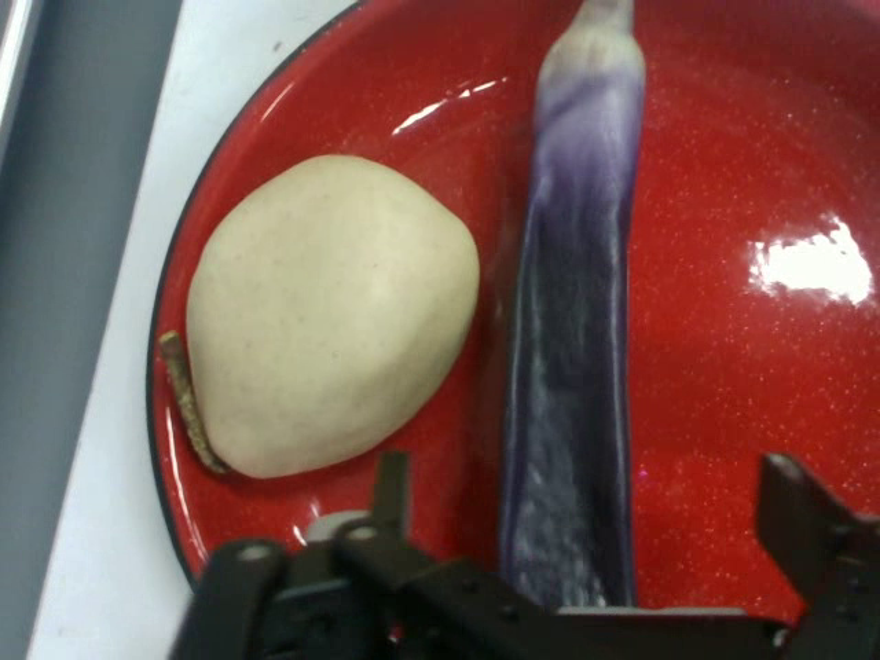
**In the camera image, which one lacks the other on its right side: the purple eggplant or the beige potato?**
the purple eggplant

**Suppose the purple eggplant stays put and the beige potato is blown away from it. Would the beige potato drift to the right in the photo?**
no

